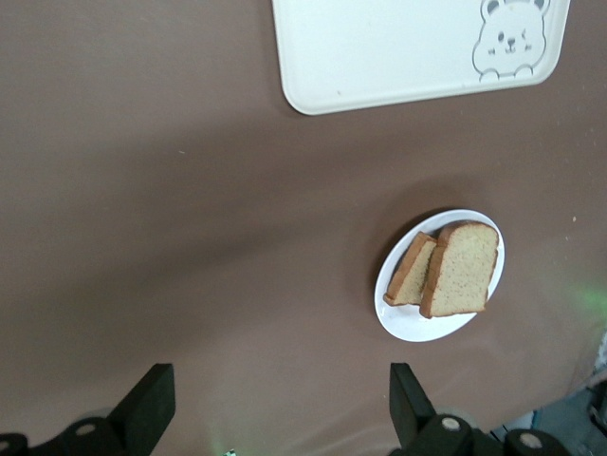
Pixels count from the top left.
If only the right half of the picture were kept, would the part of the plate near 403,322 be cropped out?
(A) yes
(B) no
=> B
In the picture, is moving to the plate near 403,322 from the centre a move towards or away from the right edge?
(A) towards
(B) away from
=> A
